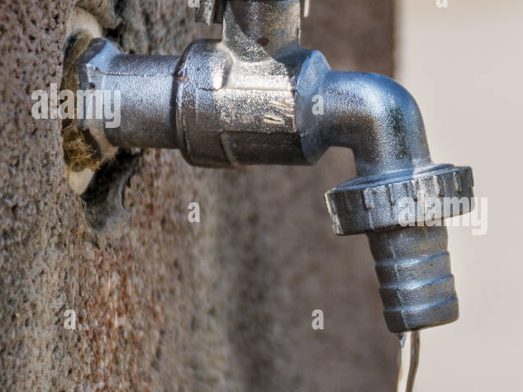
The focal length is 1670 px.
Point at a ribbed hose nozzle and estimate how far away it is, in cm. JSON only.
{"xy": [414, 277], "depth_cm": 38.3}
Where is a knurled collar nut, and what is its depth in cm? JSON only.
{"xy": [400, 200], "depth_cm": 37.5}
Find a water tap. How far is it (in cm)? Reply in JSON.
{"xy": [282, 102], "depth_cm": 38.1}
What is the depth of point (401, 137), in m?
0.387
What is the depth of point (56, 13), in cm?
39.1
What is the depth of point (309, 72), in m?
0.388
